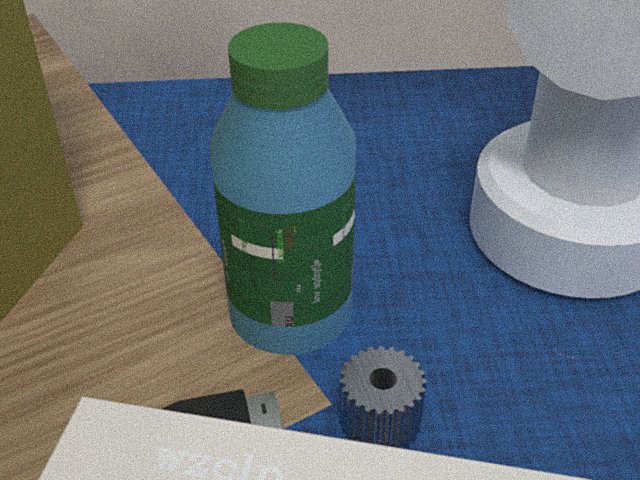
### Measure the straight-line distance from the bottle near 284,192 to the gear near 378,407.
Around 0.073 metres, point to point.

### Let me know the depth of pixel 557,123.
Its depth is about 0.291 metres.

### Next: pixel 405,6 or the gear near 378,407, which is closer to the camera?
Looks like the gear near 378,407.

